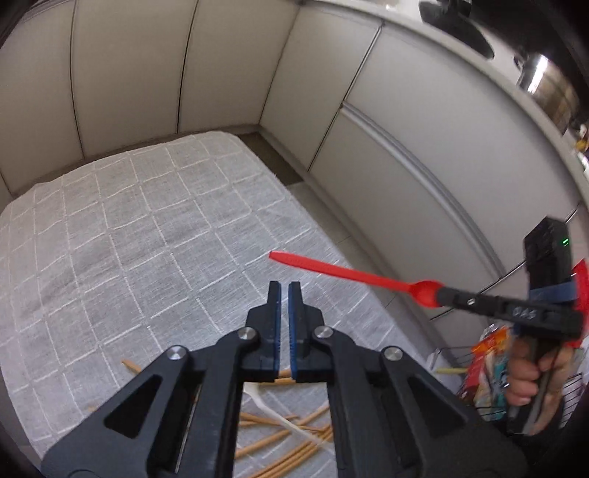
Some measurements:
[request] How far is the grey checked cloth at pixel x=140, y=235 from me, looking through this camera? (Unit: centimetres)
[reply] That's 28.1 cm.
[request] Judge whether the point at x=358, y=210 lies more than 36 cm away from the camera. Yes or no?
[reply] yes
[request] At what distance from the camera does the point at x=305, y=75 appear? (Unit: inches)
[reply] 28.0 in, roughly.
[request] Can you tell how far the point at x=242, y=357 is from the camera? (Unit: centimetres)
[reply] Approximately 6.3 cm.
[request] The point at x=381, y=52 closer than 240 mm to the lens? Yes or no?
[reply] no
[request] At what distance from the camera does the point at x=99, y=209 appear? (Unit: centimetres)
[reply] Approximately 27.5 cm.
